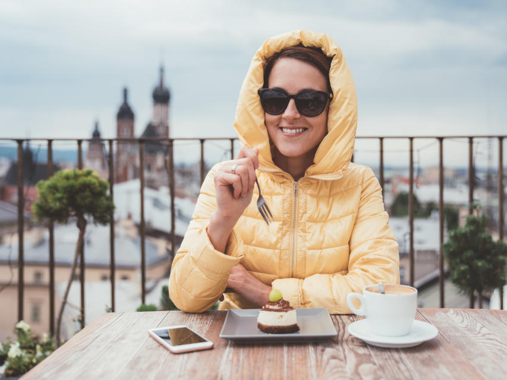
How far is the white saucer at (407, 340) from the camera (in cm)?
78.5
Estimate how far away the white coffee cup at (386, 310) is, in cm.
78.3
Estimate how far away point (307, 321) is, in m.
0.849
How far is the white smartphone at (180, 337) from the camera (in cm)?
78.8
